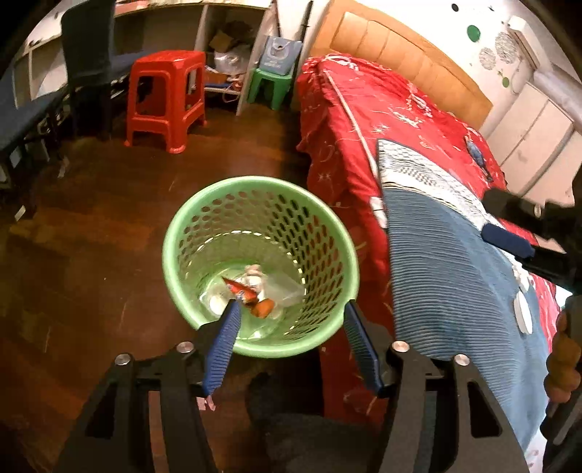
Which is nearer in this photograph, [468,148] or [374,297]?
[374,297]

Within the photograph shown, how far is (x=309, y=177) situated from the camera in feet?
2.307

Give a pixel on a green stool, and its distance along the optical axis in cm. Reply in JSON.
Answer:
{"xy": [278, 93], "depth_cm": 132.7}

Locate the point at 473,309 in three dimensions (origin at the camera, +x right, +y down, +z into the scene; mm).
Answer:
(229, 77, 203)

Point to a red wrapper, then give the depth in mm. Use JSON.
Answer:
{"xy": [238, 287], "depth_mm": 405}

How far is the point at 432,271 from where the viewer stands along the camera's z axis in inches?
9.22

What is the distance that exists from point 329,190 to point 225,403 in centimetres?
61.6

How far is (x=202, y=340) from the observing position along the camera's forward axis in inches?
3.12

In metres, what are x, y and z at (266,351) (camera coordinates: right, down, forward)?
(-0.025, 0.110, 0.218)

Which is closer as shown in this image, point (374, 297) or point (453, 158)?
point (374, 297)

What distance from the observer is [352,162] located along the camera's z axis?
1.318ft

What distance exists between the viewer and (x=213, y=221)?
1.180ft

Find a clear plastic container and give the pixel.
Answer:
(284, 287)

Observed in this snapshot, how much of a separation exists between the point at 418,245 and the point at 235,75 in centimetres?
145.2

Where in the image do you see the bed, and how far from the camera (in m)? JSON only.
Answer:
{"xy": [455, 277], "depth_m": 0.229}

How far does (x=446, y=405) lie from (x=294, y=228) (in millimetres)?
388

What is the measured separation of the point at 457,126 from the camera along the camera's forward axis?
110.7cm

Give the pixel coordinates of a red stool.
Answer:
[164, 98]

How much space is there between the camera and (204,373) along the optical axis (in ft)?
0.205

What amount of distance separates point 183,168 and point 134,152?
308 millimetres

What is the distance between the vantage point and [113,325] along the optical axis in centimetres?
47.3

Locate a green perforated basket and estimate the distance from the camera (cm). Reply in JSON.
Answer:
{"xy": [262, 181], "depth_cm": 34.9}

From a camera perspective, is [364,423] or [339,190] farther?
[339,190]
